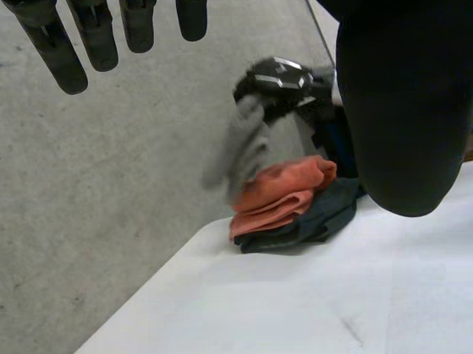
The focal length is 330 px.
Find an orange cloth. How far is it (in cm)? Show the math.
Location: (272, 200)
Edges: (234, 210), (335, 176)
Size in pixels = √((335 - 234)² + (210 - 176)²) = 107 px
Real size ≈ 20.6 cm
Depth = focal length × real size / size in pixels = 330 × 20.6 / 107 = 63.5 cm
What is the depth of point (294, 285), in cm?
49.4
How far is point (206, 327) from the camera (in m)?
0.497
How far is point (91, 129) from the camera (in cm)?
78.9
